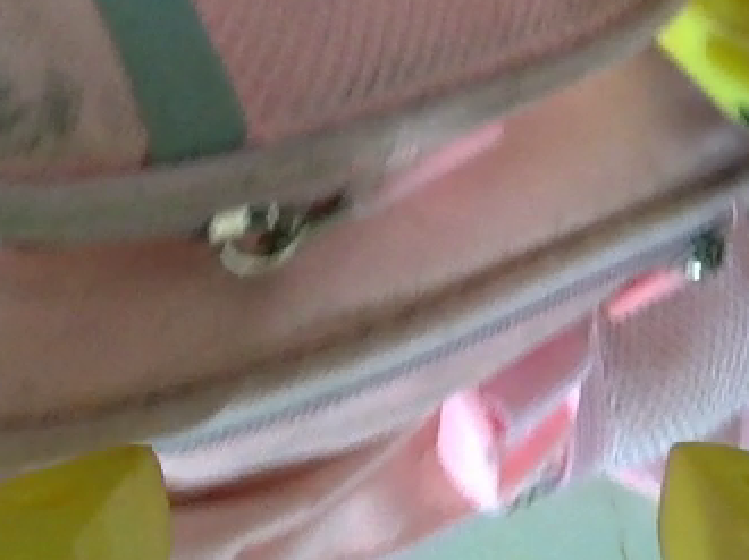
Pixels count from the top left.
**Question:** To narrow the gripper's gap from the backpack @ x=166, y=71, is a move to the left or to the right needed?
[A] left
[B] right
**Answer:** [A] left

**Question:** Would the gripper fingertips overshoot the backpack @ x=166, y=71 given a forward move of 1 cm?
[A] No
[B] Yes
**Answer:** [A] No

